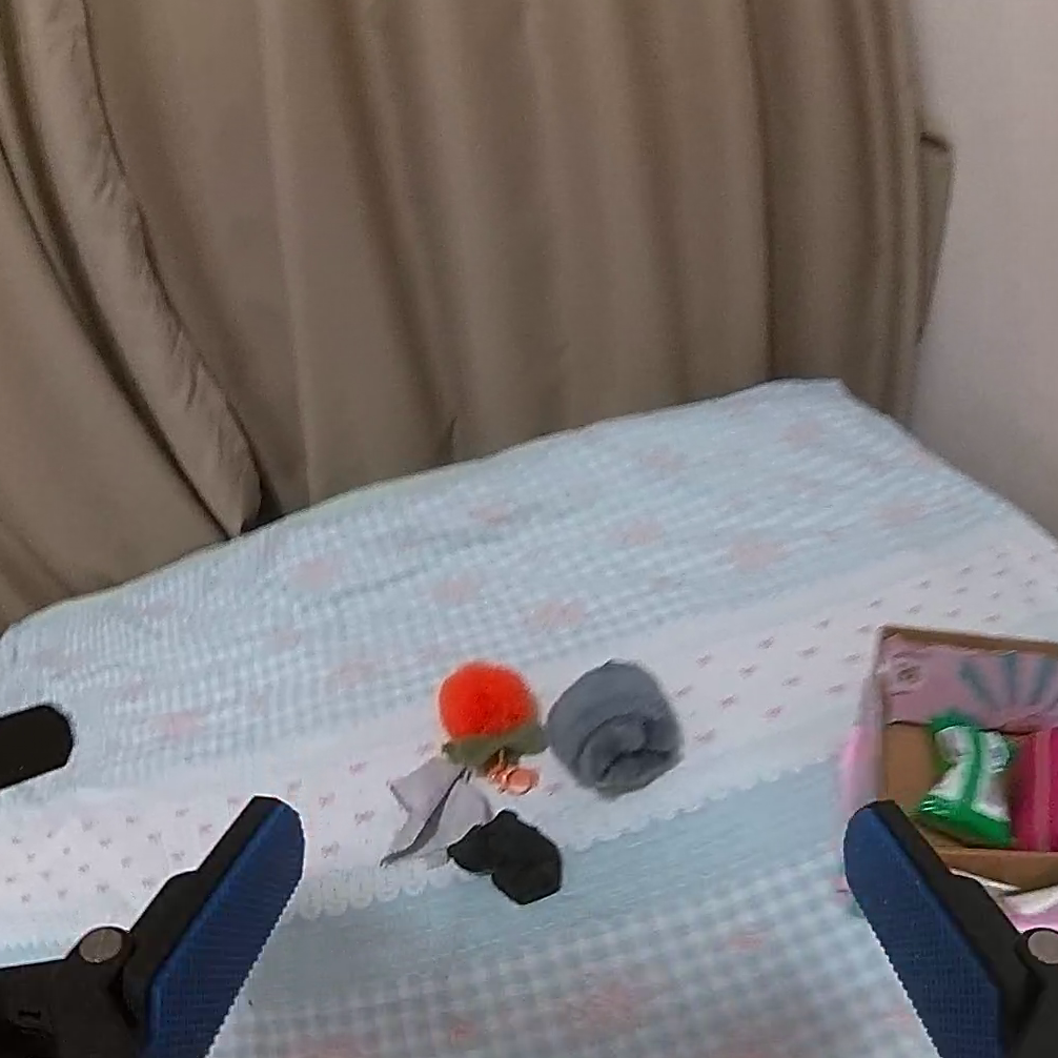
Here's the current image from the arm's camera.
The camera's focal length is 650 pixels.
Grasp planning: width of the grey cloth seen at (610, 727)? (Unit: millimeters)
Approximately 86mm
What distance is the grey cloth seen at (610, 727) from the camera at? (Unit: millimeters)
Approximately 439mm
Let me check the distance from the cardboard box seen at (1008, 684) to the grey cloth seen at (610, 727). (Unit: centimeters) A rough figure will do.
Approximately 30cm
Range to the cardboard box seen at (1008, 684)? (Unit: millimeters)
Approximately 388mm
